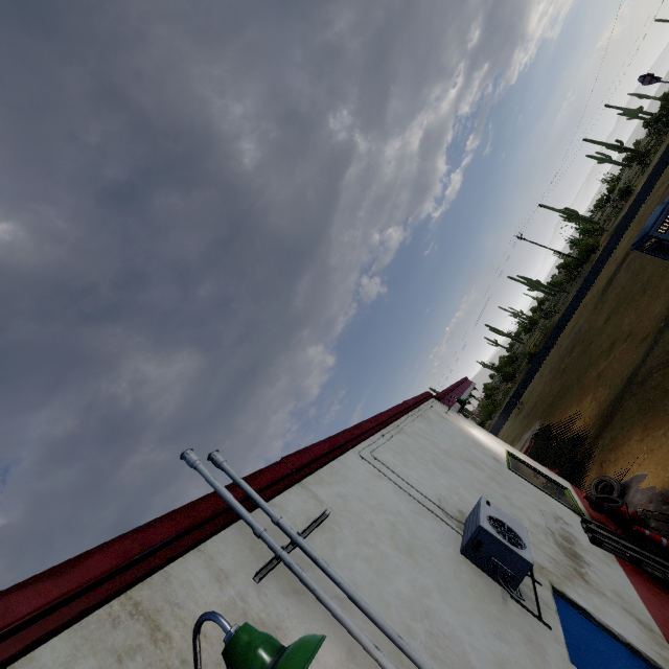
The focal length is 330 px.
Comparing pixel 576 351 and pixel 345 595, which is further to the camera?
pixel 576 351

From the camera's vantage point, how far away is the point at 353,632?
1981 millimetres

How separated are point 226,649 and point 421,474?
13.2 feet

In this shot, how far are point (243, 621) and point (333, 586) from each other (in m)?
0.73

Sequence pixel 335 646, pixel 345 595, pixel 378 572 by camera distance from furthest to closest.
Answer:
pixel 378 572, pixel 345 595, pixel 335 646

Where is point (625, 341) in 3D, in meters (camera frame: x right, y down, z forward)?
(11.99, 0.28, 13.78)

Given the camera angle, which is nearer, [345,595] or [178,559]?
[178,559]

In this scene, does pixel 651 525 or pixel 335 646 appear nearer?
pixel 335 646

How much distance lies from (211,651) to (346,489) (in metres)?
2.00

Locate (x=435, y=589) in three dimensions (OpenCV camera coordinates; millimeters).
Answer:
(848, 2139, 2811)

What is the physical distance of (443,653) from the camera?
2.28 metres

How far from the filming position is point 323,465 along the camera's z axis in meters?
3.66

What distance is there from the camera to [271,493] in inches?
111

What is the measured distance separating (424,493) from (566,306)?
38995 millimetres

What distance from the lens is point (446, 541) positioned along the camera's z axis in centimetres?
353

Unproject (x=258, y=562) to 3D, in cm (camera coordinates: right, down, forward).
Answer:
(-50, 152, 223)

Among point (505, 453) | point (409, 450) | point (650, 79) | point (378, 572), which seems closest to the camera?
point (378, 572)

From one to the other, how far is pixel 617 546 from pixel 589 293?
88.6 feet

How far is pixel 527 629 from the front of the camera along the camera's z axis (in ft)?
9.53

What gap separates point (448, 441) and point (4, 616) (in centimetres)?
678

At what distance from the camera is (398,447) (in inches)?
208

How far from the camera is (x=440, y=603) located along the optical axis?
2.69m

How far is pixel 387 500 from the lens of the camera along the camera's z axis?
3.71 meters
